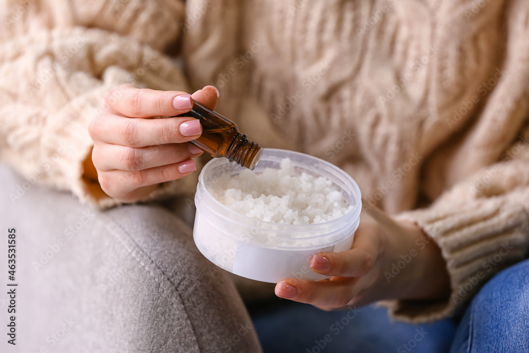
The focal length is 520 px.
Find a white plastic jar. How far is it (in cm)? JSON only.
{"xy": [271, 237], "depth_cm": 29.9}
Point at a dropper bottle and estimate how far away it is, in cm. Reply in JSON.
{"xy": [223, 137], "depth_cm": 31.4}
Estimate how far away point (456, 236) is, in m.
0.430
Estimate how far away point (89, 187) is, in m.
0.382
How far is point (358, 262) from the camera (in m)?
0.323
